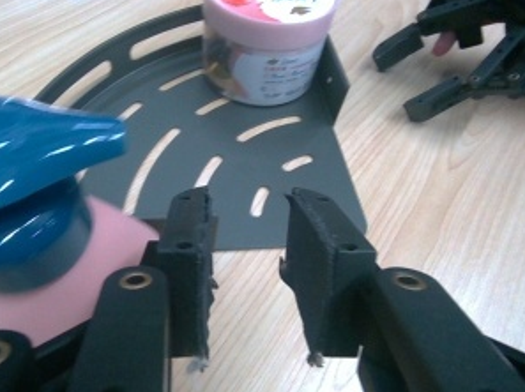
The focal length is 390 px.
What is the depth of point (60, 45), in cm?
33.6
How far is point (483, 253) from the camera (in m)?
0.241
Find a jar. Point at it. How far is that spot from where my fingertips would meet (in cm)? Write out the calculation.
Where the fingertips would meet: pixel (246, 234), depth ≈ 11.4 cm
Jar: pixel (264, 30), depth ≈ 24.7 cm
Ahead = object depth − fingertip depth = 24.7 − 11.4 = 13.3 cm
Right of the fingertips ≈ 2.3 cm
Down from the fingertips ≈ -12.3 cm
Distance = √(ahead² + right² + down²) = √(13.3² + 2.3² + (-12.3)²) = 18.3 cm
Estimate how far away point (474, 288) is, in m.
0.227
